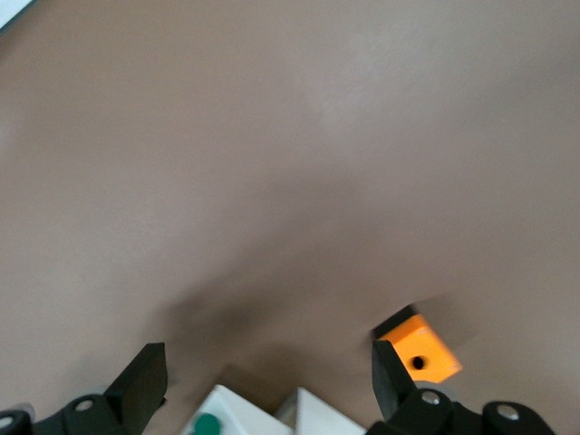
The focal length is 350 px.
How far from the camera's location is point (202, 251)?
0.50 meters

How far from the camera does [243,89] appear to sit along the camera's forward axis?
1.442 feet

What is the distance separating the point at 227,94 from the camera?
0.44 meters

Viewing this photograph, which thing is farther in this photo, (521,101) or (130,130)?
(130,130)

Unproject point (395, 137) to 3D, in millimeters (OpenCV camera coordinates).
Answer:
(130, -102, 439)

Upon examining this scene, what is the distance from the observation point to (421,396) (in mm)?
104

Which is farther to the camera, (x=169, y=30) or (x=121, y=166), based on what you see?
(x=121, y=166)

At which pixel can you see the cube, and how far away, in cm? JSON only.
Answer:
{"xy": [419, 348], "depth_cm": 44.2}

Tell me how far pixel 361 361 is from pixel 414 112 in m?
0.36

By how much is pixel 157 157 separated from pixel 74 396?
432 mm

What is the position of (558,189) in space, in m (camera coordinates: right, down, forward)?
(0.336, -0.037, 0.438)

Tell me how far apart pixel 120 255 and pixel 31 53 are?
0.29 m

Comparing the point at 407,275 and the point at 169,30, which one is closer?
the point at 169,30

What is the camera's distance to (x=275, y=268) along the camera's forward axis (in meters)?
0.49

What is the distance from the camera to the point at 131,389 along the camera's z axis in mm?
118

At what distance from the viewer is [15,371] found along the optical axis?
1.882 feet

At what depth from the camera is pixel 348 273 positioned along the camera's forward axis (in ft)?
1.60

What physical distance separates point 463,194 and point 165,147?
0.40 meters
